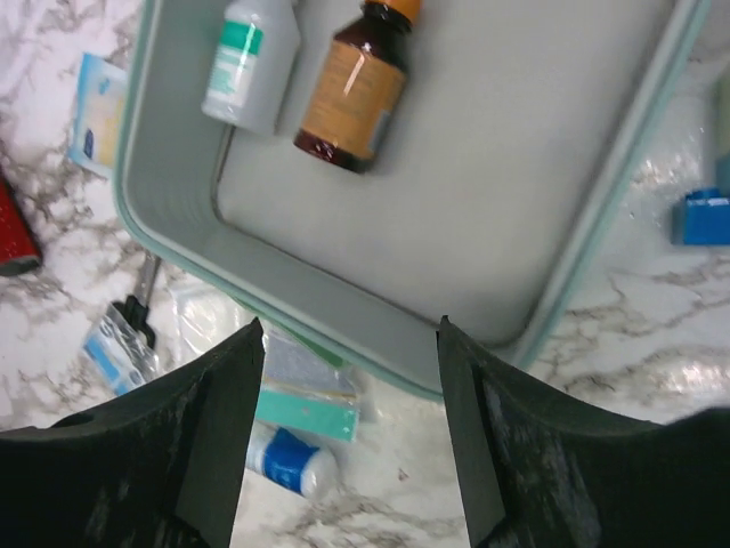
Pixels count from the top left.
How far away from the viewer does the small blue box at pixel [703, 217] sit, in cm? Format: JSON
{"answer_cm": 18.1}

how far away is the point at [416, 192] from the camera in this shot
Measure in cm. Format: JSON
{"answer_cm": 26.5}

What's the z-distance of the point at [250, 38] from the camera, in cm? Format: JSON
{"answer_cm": 25.7}

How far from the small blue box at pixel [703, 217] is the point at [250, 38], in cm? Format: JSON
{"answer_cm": 24.6}

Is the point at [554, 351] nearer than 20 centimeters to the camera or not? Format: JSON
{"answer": false}

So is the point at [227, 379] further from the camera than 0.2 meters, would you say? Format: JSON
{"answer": false}

